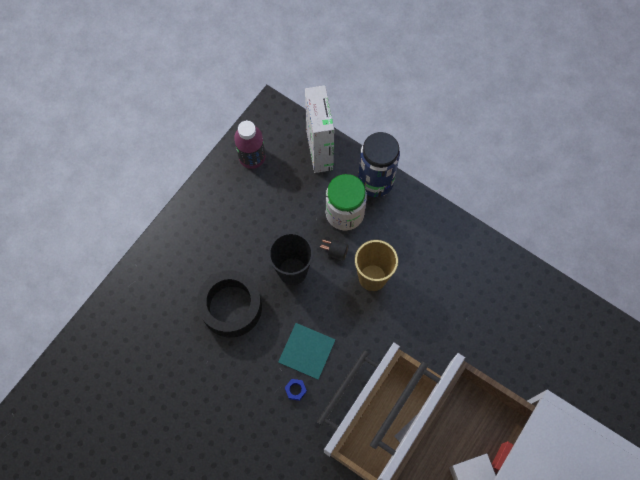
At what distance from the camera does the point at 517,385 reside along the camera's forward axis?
1.350 metres

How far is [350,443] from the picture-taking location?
130.4 cm

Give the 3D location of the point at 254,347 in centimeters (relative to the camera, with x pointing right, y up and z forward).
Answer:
(-11.3, -18.6, 137.3)

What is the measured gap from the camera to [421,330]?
1.382 meters

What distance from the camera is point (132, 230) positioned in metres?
2.201

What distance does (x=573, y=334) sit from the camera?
1.379 meters

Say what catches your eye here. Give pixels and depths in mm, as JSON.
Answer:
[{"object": "charger", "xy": [336, 249], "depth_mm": 1396}, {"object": "jar", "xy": [345, 202], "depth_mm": 1348}]

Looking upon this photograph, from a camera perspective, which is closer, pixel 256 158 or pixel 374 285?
pixel 374 285

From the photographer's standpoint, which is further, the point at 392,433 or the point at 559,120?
the point at 559,120

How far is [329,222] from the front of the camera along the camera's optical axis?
144.0 cm

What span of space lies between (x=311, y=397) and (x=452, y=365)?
1.054ft

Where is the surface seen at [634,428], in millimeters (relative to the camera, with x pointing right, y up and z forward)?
(526, -315, 1326)

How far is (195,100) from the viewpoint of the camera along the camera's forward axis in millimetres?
2334

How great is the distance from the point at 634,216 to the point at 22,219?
1.706 m

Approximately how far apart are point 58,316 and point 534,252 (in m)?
1.300

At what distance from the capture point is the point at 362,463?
1293mm

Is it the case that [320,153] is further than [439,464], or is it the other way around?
[320,153]

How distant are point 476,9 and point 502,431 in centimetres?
163.7
